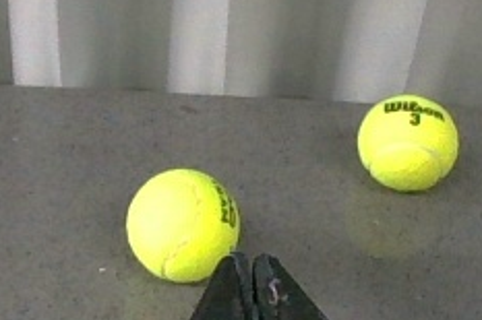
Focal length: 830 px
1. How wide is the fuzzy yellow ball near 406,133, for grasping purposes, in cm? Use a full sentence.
From the image, the width of the fuzzy yellow ball near 406,133 is estimated at 7 cm.
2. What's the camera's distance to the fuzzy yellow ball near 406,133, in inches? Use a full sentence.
In camera coordinates, the fuzzy yellow ball near 406,133 has a depth of 22 in.
